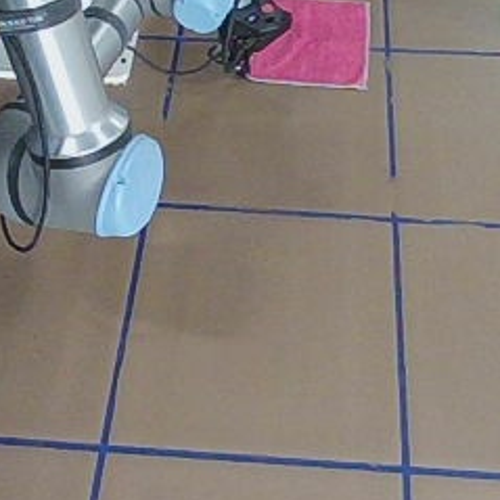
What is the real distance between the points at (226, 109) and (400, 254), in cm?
41.2
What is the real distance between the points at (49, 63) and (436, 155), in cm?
75.4
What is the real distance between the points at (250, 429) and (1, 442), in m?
0.33
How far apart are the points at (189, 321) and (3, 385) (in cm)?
27.3
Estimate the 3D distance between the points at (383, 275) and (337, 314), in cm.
10.4
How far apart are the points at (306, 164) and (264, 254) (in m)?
0.20
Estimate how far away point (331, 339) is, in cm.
111.2
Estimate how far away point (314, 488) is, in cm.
98.9
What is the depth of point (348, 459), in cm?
101.1
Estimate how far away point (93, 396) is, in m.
1.06
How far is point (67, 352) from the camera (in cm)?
110.0
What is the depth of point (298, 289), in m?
1.16
